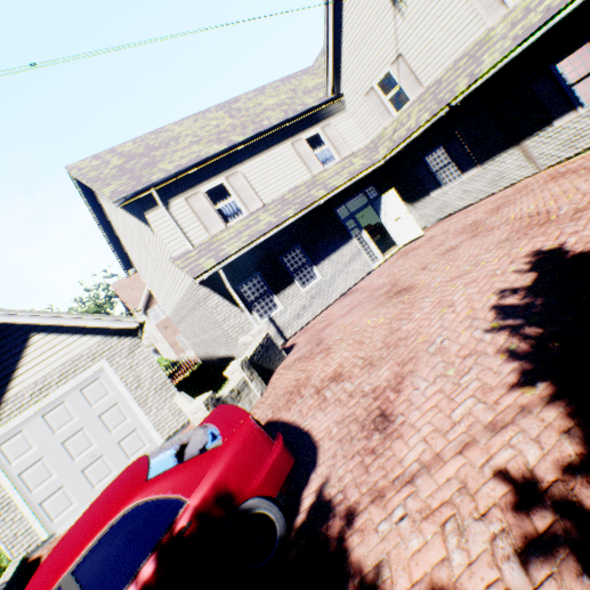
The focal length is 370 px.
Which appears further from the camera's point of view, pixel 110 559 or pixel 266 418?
pixel 266 418

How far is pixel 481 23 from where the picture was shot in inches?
412

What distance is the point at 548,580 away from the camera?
2.31 meters

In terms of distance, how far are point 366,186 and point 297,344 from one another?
8112 millimetres

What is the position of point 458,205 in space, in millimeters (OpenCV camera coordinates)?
(6519, -3613, 14656)

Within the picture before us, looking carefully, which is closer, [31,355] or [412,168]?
[31,355]

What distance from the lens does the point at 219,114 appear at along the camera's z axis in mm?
17225

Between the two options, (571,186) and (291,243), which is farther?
(291,243)

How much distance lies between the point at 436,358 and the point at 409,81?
12.1m

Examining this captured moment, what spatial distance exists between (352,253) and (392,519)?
39.3ft

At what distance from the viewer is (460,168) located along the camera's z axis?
13.6 m

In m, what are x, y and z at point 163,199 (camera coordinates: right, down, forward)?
(-4.48, -3.29, 12.07)

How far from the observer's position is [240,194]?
1306 cm

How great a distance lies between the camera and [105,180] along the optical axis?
12964 mm

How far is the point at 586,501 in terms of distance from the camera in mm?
2493

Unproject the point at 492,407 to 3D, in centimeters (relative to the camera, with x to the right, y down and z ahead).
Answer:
(184, 104, 357)

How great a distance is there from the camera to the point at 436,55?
466 inches

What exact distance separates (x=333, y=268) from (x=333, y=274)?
0.23m

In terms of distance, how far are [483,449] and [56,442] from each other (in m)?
10.8

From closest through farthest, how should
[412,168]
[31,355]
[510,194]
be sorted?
[31,355], [510,194], [412,168]

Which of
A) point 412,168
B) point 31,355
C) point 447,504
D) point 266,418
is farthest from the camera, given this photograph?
point 412,168

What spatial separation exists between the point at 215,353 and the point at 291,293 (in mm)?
5296

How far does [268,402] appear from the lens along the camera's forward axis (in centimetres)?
744
